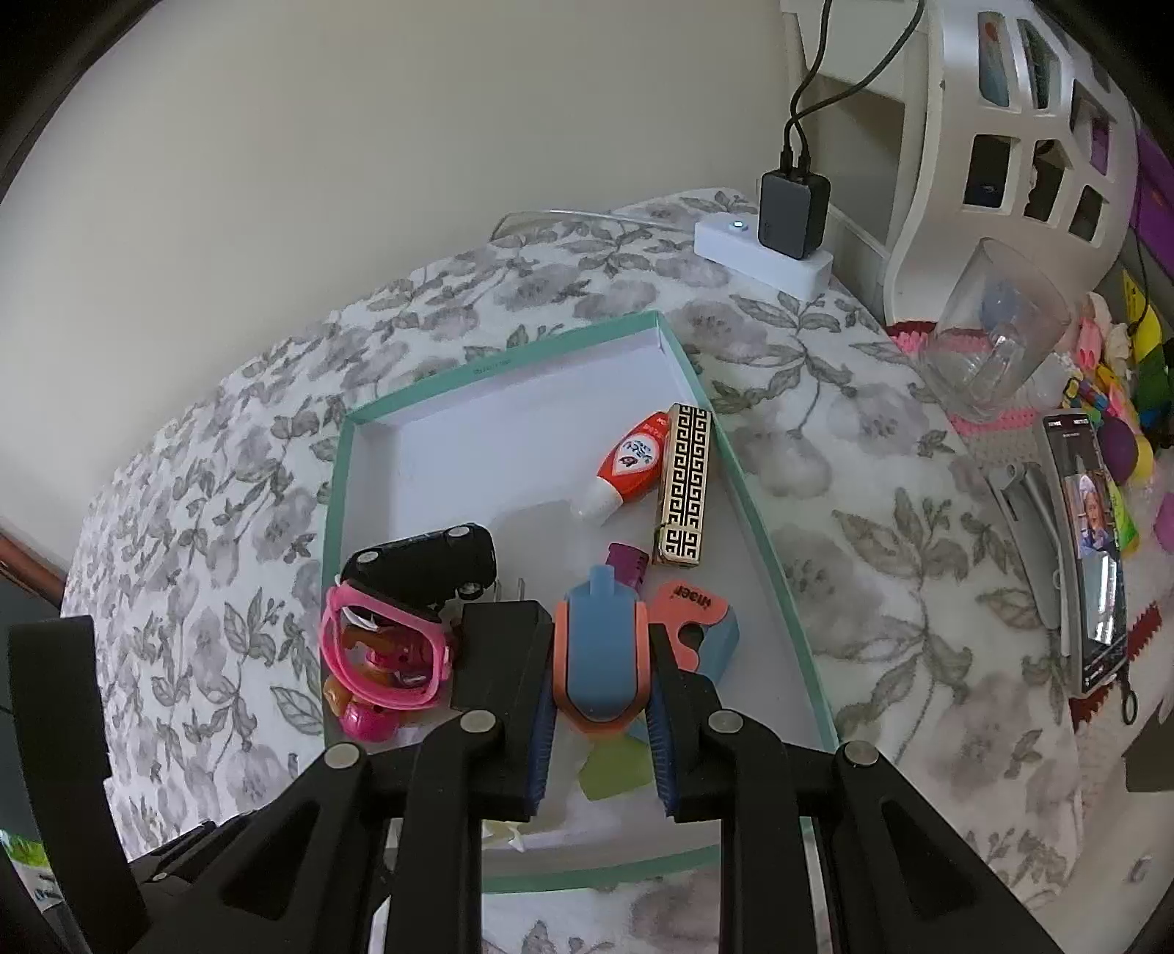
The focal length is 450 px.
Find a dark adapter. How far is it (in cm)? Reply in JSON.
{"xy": [792, 200], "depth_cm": 23.9}
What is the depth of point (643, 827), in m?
0.17
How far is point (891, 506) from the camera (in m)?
0.21
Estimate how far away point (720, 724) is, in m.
0.08
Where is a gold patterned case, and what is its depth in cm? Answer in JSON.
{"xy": [687, 448], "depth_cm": 21.8}
